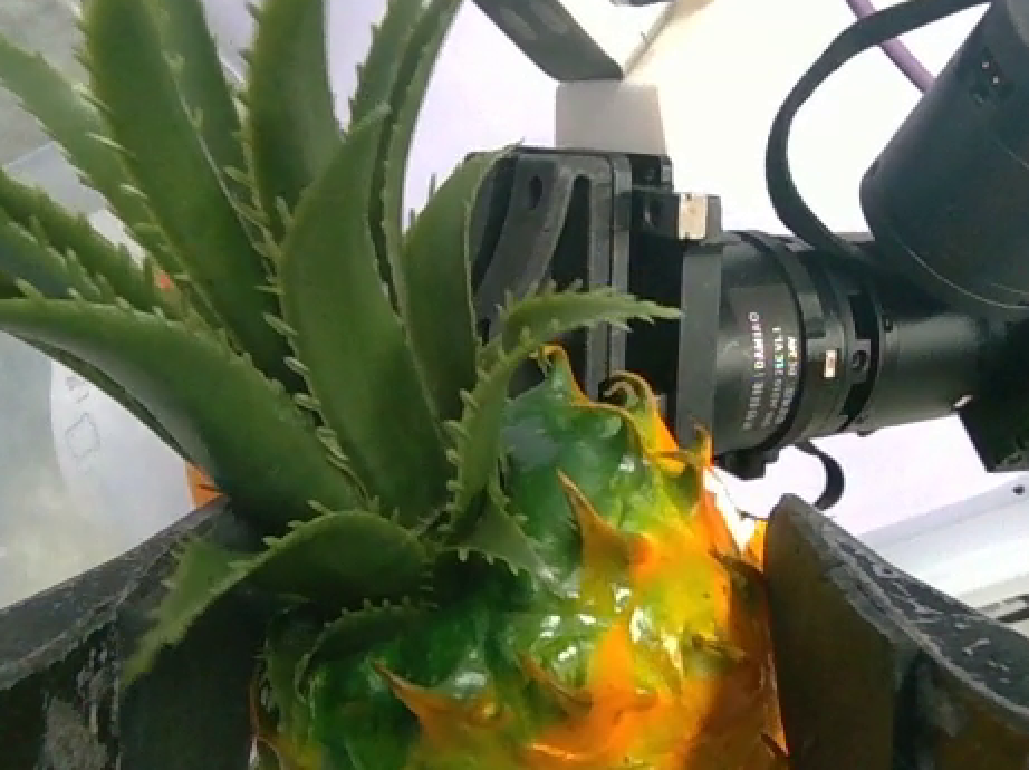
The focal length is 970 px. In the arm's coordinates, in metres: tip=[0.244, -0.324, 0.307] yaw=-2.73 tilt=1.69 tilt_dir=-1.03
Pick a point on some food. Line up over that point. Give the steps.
Food: pixel (521, 764)
Going straight down, the gripper lands: below the image
Error right in the image ~ -0.012 m
Error up in the image ~ -0.052 m (measured in the arm's xy plane; from this camera angle, the point appears above the landing spot)
Image right, in the arm's axes = (cos(yaw), sin(yaw)) = (cos(-2.73), sin(-2.73)) = (-0.916, -0.400)
Image up, in the arm's axes = (-sin(yaw), cos(yaw)) = (0.400, -0.916)
Move = error right * image right + error up * image up = -0.012 * (-0.916, -0.400) + (-0.052) * (0.400, -0.916) = (-0.010, 0.052) m
Target = tip + move = (0.244, -0.324) + (-0.010, 0.052) = (0.234, -0.272) m
Length of the move = sqrt((-0.010)**2 + 0.052**2) = 0.053 m
Lined up to begin with (within 0.02 m)? 0.053 >= 0.02, so no
